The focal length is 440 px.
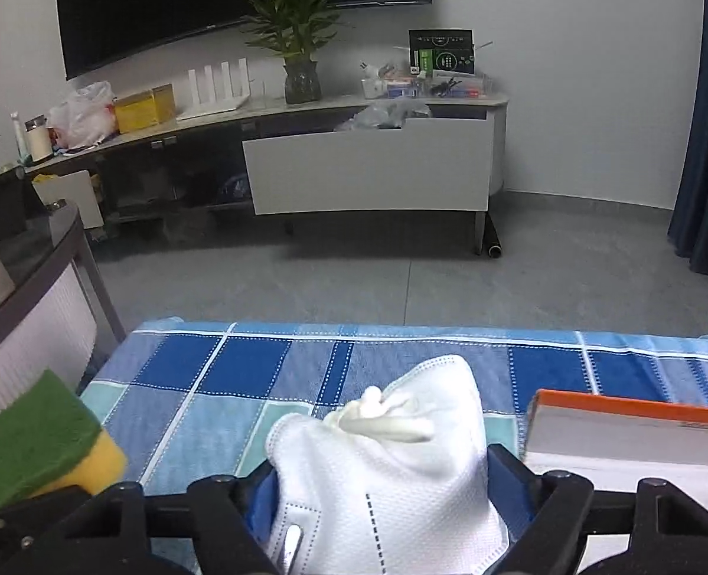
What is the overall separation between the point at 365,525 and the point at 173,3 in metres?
1.627

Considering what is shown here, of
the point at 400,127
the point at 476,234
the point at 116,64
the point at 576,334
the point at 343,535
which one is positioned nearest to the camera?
the point at 343,535

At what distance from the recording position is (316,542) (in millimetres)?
96

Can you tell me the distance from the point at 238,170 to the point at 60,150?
0.742 m

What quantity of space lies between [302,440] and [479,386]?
0.196 meters

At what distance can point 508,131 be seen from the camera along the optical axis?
53.27 inches

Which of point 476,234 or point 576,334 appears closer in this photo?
point 576,334

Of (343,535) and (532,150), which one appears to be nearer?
(343,535)

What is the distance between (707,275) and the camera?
1.071m

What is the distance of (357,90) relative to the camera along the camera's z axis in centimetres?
124.8

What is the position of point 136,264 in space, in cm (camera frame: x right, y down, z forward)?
(-76.0, -10.2, 141.4)

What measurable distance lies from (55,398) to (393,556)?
0.134m

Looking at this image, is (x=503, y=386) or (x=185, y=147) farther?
(x=185, y=147)

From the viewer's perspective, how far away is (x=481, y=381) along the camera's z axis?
0.939ft

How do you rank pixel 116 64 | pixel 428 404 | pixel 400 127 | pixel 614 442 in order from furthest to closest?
pixel 116 64, pixel 400 127, pixel 614 442, pixel 428 404

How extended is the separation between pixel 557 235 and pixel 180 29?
1.439 meters

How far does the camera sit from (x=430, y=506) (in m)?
0.102

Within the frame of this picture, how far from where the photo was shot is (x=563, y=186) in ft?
4.639

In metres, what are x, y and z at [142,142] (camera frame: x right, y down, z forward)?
(-0.651, -0.464, 1.201)

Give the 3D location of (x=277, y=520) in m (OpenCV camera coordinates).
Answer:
(-0.021, 0.059, 0.101)

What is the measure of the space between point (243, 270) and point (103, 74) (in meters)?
1.063

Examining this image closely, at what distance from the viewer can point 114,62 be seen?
4.470 feet

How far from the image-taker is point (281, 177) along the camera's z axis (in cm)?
107.8
